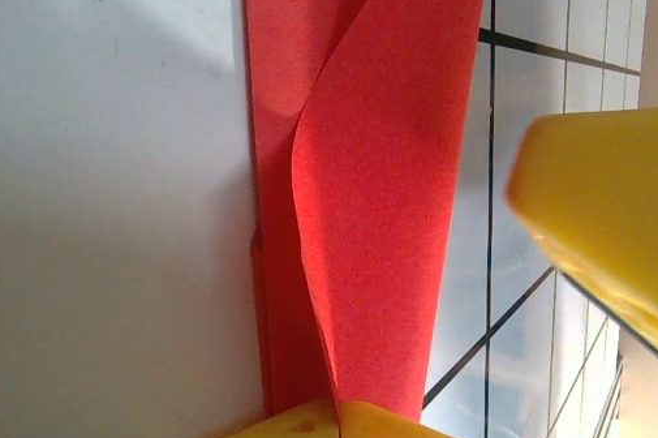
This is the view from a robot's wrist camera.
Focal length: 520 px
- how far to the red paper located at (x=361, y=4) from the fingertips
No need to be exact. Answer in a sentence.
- The red paper located at (x=361, y=4) lies roughly 8 centimetres from the fingertips.
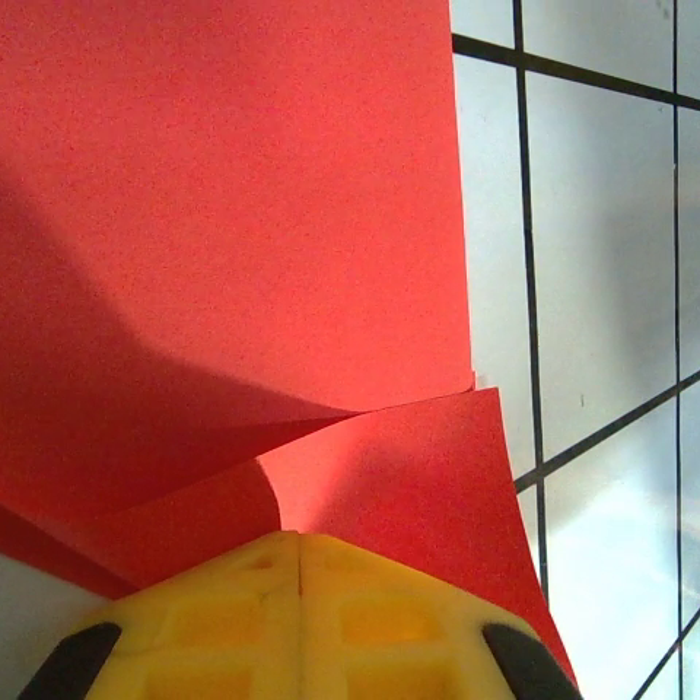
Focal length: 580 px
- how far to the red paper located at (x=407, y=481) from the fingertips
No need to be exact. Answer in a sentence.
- The red paper located at (x=407, y=481) lies roughly 3 centimetres from the fingertips.
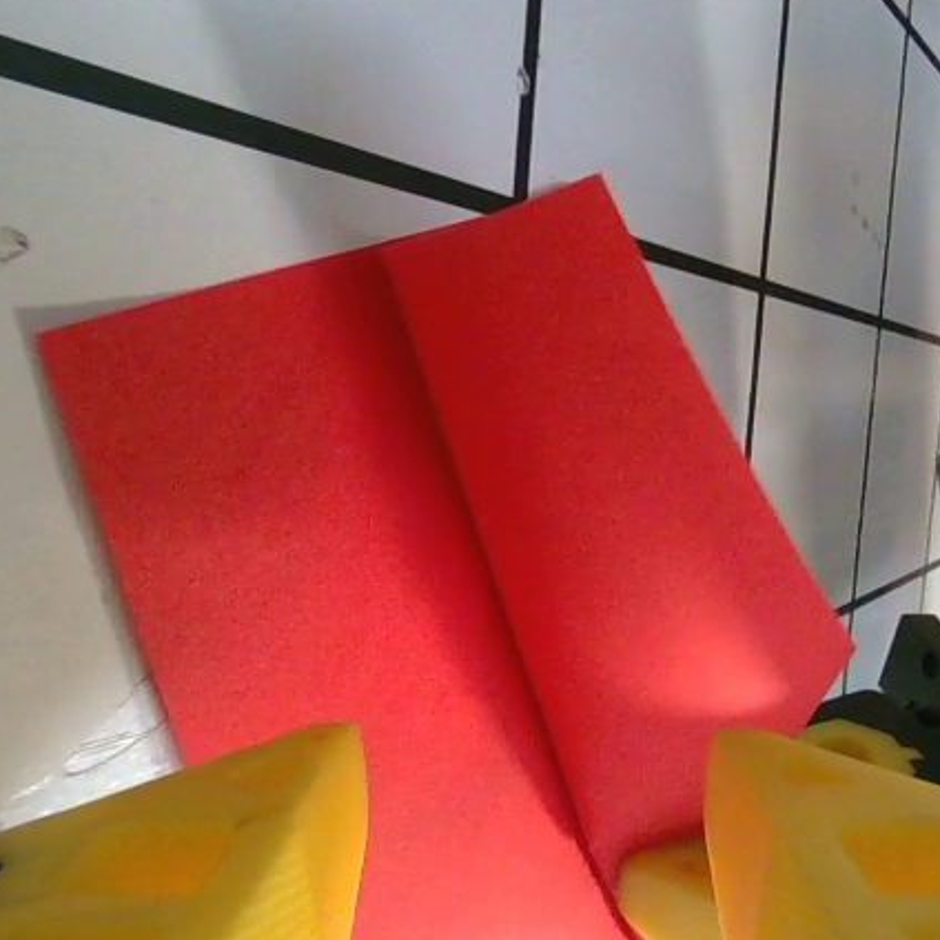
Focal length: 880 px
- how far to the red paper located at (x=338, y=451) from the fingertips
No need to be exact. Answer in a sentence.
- The red paper located at (x=338, y=451) lies roughly 5 centimetres from the fingertips.
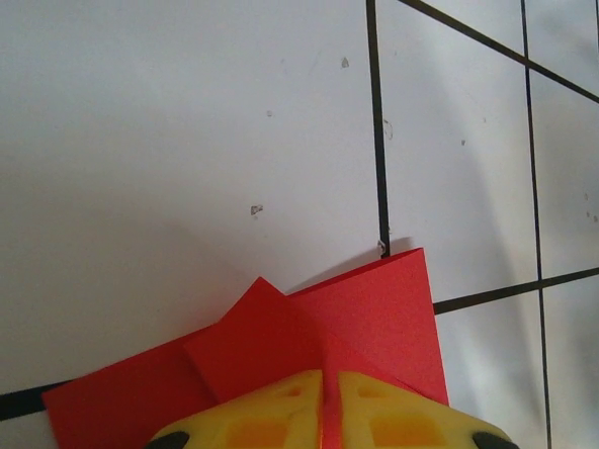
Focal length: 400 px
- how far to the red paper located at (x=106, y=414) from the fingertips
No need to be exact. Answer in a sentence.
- The red paper located at (x=106, y=414) lies roughly 5 centimetres from the fingertips.
